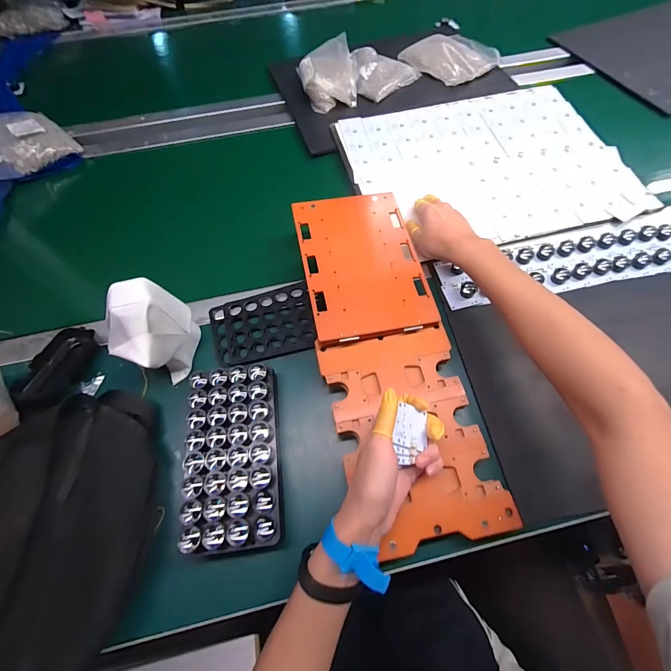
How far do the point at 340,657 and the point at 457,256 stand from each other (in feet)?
1.824

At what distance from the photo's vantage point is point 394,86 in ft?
2.318

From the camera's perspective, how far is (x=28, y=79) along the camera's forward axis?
798 millimetres

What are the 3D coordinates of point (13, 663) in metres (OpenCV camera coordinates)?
(-0.304, 0.310, 0.312)

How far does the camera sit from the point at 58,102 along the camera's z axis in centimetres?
86.1

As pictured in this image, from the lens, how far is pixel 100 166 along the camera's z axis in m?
0.687

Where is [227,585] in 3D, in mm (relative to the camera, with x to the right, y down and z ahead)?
(-117, 269, 356)

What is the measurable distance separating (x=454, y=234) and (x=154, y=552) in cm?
51.1

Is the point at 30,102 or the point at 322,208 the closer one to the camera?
the point at 322,208

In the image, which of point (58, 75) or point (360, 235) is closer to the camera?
point (360, 235)

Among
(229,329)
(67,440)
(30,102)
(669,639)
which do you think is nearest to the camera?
(669,639)

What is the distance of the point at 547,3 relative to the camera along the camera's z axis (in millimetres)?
1001

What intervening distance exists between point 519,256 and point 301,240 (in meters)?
0.328

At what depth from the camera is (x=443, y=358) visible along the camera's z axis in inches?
16.39

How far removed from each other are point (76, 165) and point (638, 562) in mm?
990

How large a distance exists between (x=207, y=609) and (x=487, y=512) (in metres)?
0.309

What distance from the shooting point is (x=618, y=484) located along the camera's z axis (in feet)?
0.862

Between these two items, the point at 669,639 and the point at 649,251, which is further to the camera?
the point at 649,251

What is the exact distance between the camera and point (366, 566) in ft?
0.919

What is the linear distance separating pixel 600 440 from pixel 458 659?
36.6 cm

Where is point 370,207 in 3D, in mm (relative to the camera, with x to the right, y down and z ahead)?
(53, -193, 498)

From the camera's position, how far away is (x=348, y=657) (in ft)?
1.455

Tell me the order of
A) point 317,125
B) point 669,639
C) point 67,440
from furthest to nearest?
point 317,125
point 67,440
point 669,639
